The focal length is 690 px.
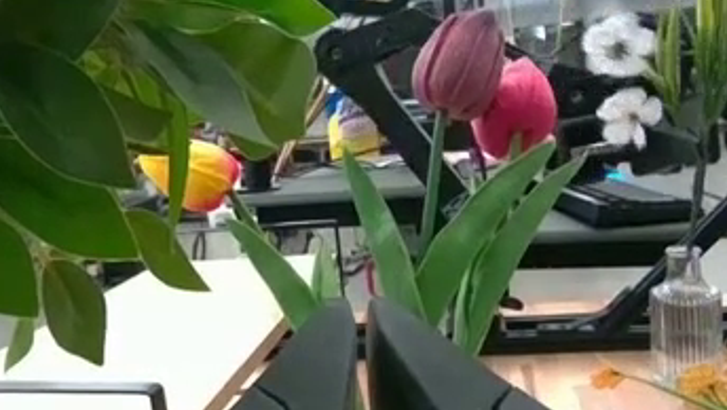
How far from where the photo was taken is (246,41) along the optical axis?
0.416 ft

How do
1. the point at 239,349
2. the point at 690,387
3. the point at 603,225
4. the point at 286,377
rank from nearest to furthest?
1. the point at 286,377
2. the point at 239,349
3. the point at 690,387
4. the point at 603,225

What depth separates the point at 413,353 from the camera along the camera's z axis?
0.275 ft

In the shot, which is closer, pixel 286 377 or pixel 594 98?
pixel 286 377

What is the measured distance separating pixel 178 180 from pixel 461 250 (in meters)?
0.184

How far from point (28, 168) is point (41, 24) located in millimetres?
22

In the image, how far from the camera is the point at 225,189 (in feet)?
1.063

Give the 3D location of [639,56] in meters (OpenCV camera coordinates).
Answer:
(0.267, -0.146, 0.696)

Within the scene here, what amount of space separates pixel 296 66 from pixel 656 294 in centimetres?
65.1

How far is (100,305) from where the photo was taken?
0.172m

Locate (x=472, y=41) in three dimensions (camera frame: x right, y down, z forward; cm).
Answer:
(4.4, -6.8, 29.1)

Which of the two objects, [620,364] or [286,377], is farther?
[620,364]

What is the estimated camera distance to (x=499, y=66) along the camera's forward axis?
300 millimetres

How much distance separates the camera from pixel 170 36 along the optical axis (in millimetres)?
116

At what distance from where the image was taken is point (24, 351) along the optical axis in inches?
7.55

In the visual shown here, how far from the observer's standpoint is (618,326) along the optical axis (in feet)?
2.474

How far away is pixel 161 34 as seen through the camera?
0.114 m

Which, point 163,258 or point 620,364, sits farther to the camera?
point 620,364

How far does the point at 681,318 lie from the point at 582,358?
0.363 ft

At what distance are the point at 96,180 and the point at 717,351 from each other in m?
0.696

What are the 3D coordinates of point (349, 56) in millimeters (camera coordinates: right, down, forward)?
(-18, -168, 776)

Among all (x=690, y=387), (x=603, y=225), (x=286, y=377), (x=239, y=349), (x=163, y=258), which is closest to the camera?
(x=286, y=377)
